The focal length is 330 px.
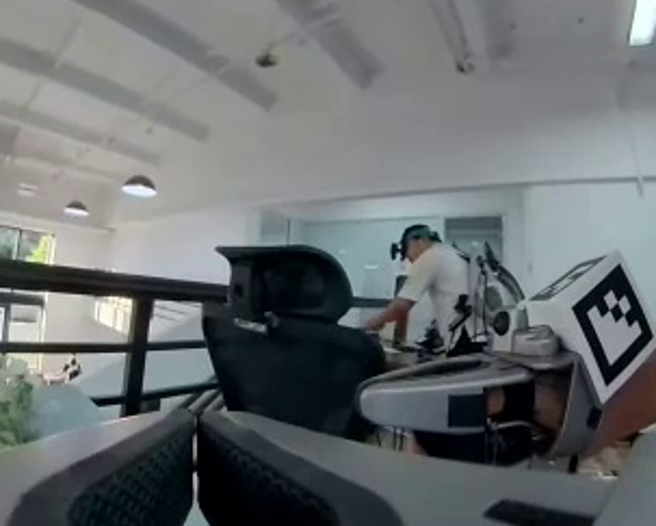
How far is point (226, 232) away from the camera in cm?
463.6

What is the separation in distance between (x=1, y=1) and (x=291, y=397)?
14.384 ft

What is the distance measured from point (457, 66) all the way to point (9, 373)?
164.56 inches

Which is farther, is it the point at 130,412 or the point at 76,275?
the point at 130,412

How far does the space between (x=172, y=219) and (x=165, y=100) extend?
6.683ft

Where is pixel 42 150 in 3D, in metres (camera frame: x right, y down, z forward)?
(-4.825, -2.060, 4.017)

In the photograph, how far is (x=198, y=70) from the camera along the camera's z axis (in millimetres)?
3449

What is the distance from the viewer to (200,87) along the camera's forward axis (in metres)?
3.850

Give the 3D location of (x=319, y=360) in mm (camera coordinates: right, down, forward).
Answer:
(-11, 192, 656)

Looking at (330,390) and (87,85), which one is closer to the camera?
(330,390)

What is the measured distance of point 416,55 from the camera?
3.454m

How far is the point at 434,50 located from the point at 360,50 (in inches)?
31.43

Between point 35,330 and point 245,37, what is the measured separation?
6.696 m

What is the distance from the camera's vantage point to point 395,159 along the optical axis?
12.441 ft

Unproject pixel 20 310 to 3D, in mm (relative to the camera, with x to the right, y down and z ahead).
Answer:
(-6024, 1105, 4583)

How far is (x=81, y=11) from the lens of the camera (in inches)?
86.21

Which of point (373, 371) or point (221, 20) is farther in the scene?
point (221, 20)

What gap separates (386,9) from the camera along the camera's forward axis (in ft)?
9.193

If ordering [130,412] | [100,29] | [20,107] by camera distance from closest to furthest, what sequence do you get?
1. [130,412]
2. [100,29]
3. [20,107]

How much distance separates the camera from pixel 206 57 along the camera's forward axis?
133.07 inches

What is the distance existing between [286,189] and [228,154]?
1.291 meters

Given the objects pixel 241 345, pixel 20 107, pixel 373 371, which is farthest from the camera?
pixel 20 107

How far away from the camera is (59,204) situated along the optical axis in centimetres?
478.7
